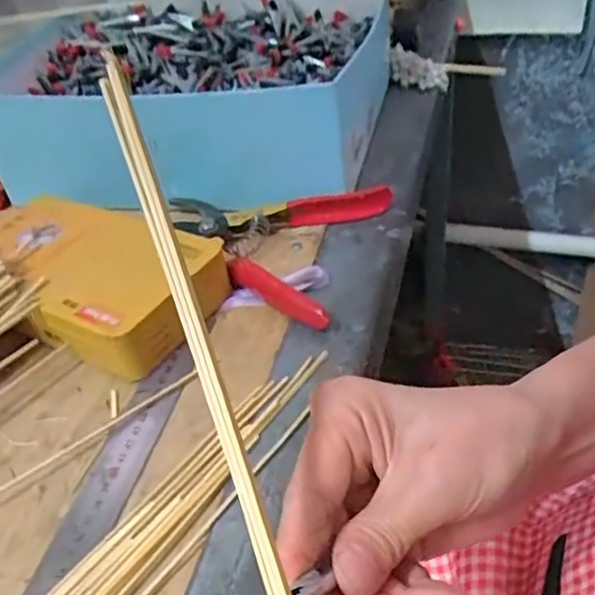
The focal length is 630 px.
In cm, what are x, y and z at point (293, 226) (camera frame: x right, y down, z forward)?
(-0.2, -5.2, 50.2)

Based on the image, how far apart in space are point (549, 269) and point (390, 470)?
39.49 inches

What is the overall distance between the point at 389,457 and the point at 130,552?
6.22 inches

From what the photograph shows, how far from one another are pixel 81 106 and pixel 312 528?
1.322ft

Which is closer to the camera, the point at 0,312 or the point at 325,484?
the point at 325,484

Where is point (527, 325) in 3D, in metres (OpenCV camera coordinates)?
(0.437, 0.056, 1.186)

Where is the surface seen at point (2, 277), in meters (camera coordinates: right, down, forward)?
(-0.186, -0.010, 0.411)

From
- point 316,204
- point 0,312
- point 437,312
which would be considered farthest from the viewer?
point 437,312

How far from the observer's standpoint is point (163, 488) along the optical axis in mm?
324

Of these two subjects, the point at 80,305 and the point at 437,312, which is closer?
the point at 80,305

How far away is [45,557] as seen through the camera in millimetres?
302

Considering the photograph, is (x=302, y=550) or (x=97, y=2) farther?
(x=97, y=2)

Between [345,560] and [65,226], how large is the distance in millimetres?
362

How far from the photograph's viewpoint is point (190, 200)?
21.01 inches

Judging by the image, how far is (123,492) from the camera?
0.330 meters

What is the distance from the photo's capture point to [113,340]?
0.372 m

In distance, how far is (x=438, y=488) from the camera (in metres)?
0.199

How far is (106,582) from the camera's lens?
28.8 centimetres

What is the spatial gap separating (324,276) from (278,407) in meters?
0.124

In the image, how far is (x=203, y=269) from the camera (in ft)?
1.370

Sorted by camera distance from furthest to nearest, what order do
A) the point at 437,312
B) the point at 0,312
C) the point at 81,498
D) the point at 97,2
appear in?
1. the point at 437,312
2. the point at 97,2
3. the point at 0,312
4. the point at 81,498

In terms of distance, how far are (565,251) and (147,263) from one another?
870 mm

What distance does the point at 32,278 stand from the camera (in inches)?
17.01
